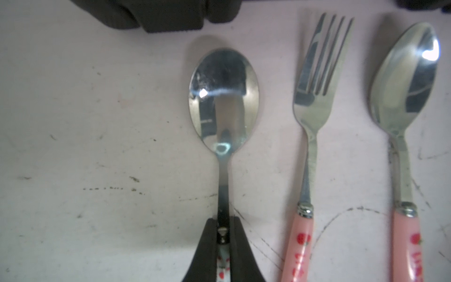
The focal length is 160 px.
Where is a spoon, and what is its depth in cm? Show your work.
Position in the image: (403, 82)
Opposite edges: (392, 243), (408, 28)
Size in the image = sqrt((408 - 392)**2 + (243 - 28)**2) = 216 px
Actual size ~ 12.0 cm
Distance from the camera = focal length * actual size / size in the image = 160 * 12.0 / 216 = 8.9 cm
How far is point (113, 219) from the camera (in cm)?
9.3
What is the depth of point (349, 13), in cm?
8.8
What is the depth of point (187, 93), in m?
0.09
